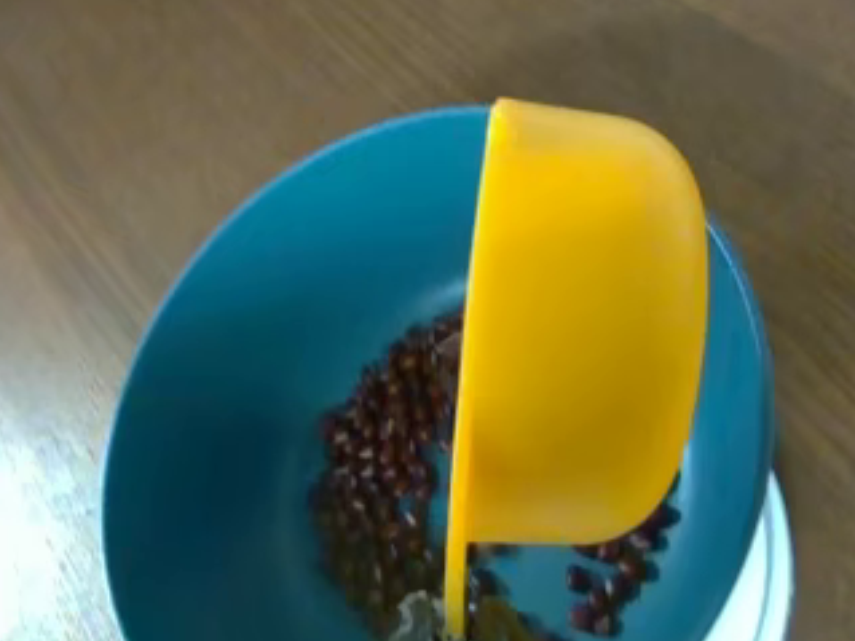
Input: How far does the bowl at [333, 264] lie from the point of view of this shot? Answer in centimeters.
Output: About 26.8 cm.
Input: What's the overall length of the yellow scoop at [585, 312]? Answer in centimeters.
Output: Roughly 5.5 cm.
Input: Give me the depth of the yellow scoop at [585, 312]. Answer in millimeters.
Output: Roughly 101 mm from the viewpoint.
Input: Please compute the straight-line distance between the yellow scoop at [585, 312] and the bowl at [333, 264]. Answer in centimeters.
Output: Estimated: 17.6 cm.
